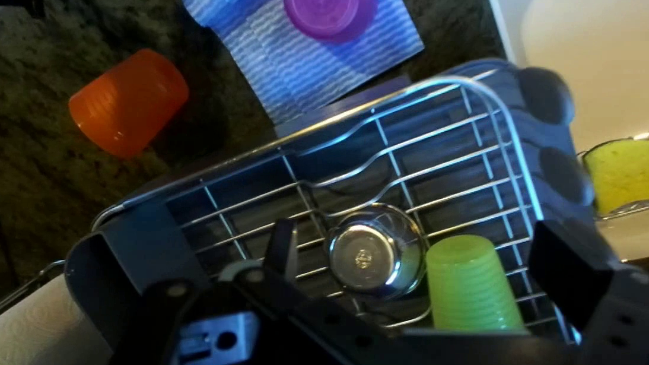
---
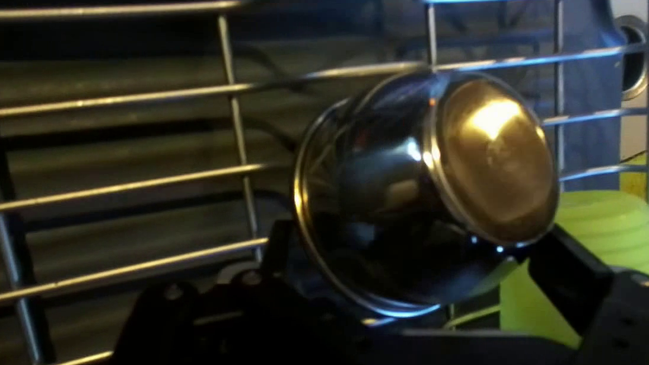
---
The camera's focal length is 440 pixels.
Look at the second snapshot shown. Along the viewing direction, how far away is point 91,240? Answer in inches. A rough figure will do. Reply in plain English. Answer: Seen from the camera, point 91,240 lies at a depth of 7 inches.
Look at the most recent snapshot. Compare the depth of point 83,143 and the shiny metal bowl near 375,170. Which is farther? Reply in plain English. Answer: Seen from the camera, of point 83,143 and the shiny metal bowl near 375,170 the further one is point 83,143.
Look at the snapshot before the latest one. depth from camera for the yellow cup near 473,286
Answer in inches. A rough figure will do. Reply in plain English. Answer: The yellow cup near 473,286 appears at a camera distance of 13 inches.
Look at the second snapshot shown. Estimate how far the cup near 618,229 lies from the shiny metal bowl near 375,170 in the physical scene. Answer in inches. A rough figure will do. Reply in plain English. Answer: The distance separating the shiny metal bowl near 375,170 and the cup near 618,229 is roughly 4 inches.
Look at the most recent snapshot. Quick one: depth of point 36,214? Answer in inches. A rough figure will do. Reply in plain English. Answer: The distance between the lens and point 36,214 is 6 inches.
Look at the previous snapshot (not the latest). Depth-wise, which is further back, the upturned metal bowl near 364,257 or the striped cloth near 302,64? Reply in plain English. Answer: Looking at the upturned metal bowl near 364,257 and the striped cloth near 302,64, the one further back is the striped cloth.
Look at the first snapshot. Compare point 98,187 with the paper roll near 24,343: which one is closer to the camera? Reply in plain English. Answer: Checking point 98,187 against the paper roll near 24,343, the one with less depth is the paper roll near 24,343.
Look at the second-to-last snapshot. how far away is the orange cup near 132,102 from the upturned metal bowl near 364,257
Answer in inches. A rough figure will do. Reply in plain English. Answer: The direct distance between the upturned metal bowl near 364,257 and the orange cup near 132,102 works out to 10 inches.
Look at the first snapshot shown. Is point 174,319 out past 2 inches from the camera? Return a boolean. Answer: True
